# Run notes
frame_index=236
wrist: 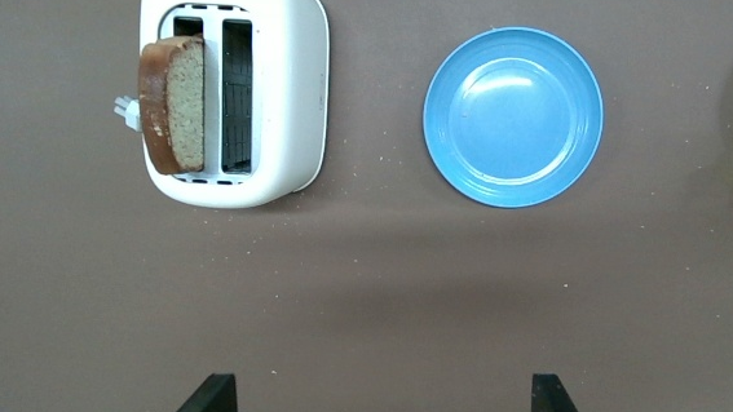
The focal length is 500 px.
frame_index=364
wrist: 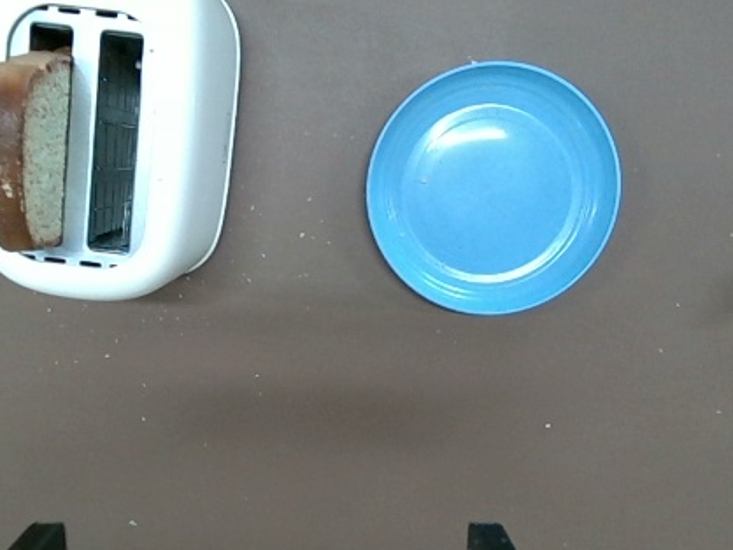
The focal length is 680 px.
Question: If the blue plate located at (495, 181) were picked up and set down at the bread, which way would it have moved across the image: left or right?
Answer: Left

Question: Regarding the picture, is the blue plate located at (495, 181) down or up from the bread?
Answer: Down

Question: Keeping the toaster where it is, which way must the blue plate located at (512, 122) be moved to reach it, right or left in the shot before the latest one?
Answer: Left

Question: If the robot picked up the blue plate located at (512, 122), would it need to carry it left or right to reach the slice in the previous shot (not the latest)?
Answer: Left

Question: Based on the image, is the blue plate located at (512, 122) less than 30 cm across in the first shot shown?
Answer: Yes

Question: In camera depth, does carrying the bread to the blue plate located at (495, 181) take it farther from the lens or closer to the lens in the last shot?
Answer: Farther

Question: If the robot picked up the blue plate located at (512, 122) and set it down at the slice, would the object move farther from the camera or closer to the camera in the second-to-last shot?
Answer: Closer

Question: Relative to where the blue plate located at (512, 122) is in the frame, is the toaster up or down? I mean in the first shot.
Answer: Up

